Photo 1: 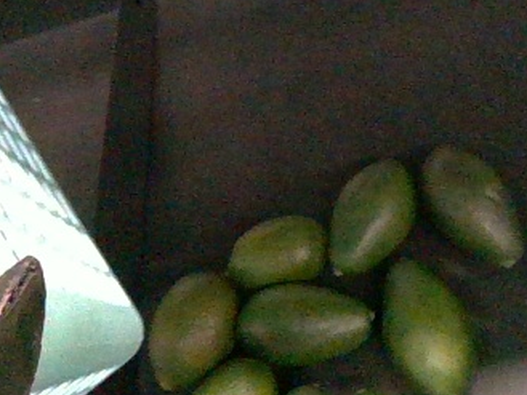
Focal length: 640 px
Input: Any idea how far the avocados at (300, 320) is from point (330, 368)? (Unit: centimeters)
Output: 4.6 centimetres.
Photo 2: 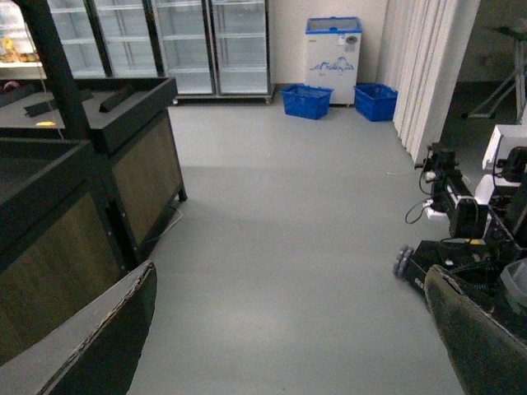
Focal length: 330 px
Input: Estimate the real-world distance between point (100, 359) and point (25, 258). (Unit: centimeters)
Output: 96.7 centimetres.
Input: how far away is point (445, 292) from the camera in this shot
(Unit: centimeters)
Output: 9.0 centimetres.
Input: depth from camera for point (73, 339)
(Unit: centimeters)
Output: 6.7 centimetres.
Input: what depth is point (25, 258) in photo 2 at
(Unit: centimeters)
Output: 83.8 centimetres.
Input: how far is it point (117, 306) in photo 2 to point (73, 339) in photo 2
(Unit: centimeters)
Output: 1.2 centimetres.
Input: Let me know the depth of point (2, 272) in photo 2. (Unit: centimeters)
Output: 78.2 centimetres.
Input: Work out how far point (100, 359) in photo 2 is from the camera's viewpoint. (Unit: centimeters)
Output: 7.2 centimetres.
